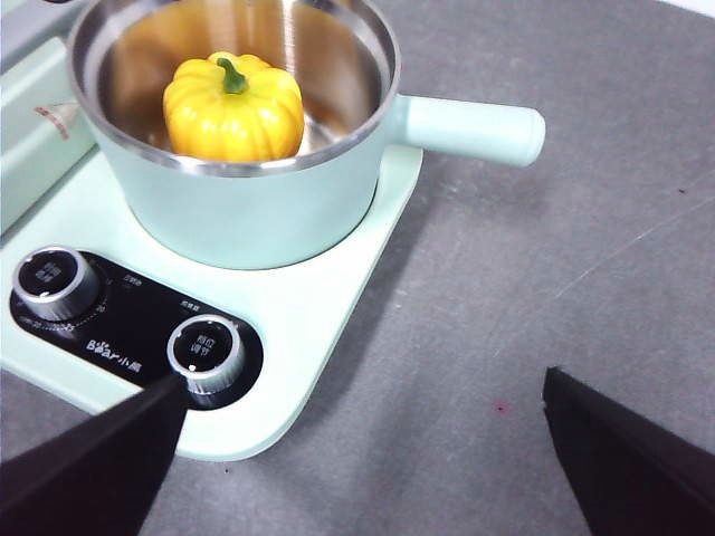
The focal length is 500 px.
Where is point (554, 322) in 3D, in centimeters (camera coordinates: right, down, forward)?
(13.1, 3.9, 35.1)

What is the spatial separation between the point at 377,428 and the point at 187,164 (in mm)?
183

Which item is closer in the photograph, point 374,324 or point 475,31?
point 374,324

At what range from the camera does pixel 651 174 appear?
43.6 centimetres

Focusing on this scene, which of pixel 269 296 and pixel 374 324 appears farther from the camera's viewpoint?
pixel 374 324

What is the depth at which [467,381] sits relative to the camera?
0.321 meters

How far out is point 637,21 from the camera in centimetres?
56.1

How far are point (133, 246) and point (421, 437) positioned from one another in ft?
0.652

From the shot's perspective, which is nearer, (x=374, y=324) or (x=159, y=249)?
(x=159, y=249)

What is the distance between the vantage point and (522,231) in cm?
39.0

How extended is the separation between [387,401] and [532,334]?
0.112 m

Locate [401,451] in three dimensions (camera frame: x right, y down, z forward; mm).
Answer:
(21, 108, 294)

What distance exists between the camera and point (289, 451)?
287 millimetres

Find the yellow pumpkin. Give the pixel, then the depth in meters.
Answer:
(232, 108), 0.272 meters

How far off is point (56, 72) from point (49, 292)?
0.132 metres

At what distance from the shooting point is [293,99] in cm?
28.8

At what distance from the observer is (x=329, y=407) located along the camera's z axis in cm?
30.3

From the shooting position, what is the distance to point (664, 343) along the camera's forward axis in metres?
0.351
